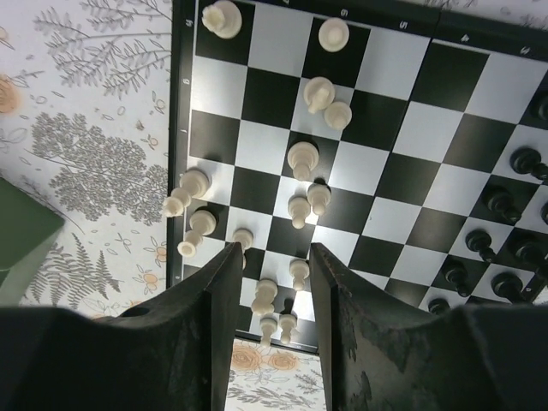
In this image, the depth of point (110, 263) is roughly 30.5 cm.
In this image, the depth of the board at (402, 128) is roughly 20.0 cm.
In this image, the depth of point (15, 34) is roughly 21.7 cm.
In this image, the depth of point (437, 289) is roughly 25.5 cm.
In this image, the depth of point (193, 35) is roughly 18.9 cm.
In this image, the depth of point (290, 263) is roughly 25.9 cm.
